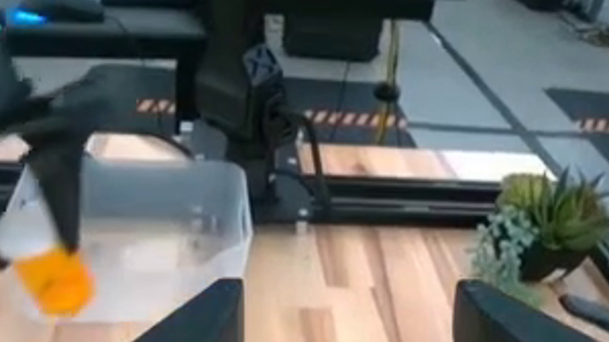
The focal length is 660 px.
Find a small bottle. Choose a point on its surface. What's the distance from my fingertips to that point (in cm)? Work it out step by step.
Where the fingertips would meet: pixel (360, 304), depth ≈ 10.9 cm
Small bottle: pixel (51, 271), depth ≈ 40.7 cm
Ahead = object depth - fingertip depth = 40.7 - 10.9 = 29.8 cm
Right of the fingertips ≈ -16.1 cm
Down from the fingertips ≈ 3.1 cm
Distance = sqrt(ahead^2 + right^2 + down^2) = sqrt(29.8^2 + (-16.1)^2 + 3.1^2) = 34.0 cm
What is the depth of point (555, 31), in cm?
461.2
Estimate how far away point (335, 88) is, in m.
3.129
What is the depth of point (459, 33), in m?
4.316
